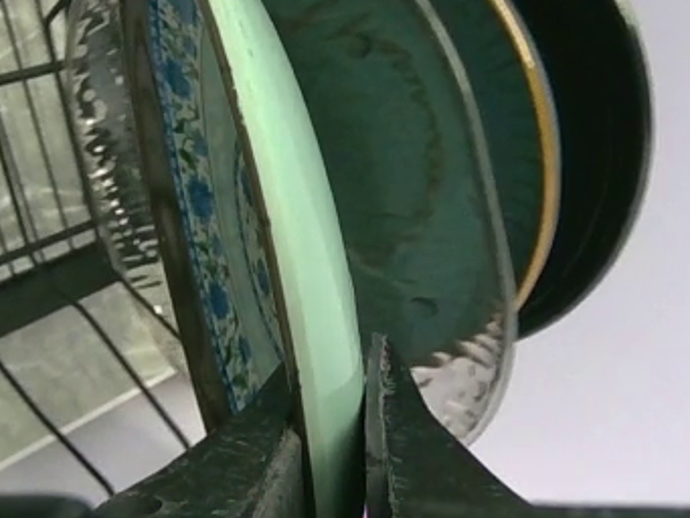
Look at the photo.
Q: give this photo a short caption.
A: gripper holding a plate in a dish rack
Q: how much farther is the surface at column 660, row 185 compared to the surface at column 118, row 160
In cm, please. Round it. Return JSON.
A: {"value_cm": 10}
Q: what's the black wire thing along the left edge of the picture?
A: it looks like part of a wire rack.
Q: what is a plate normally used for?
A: it's normally used for serving and eating food.
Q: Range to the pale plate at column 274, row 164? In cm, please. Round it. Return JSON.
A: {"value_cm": 11}
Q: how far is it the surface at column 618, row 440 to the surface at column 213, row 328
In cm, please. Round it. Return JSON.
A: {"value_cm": 27}
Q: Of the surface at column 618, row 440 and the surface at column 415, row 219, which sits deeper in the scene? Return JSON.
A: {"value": "surface at column 618, row 440"}
